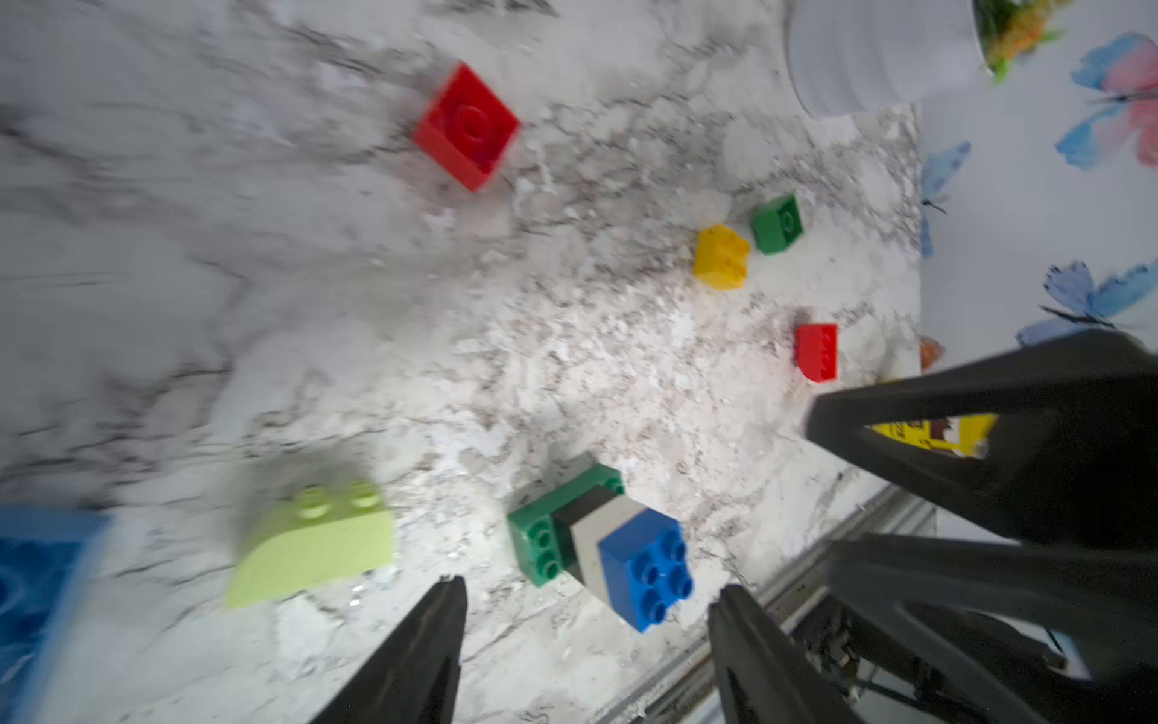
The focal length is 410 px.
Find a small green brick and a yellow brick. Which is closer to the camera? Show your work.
Small green brick: pixel (777, 223), depth ≈ 30.0 cm
Yellow brick: pixel (721, 257), depth ≈ 26.8 cm
Depths: 26.8 < 30.0
Closer: yellow brick
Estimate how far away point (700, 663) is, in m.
0.32
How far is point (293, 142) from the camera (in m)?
0.15
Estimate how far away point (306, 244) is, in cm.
15.6
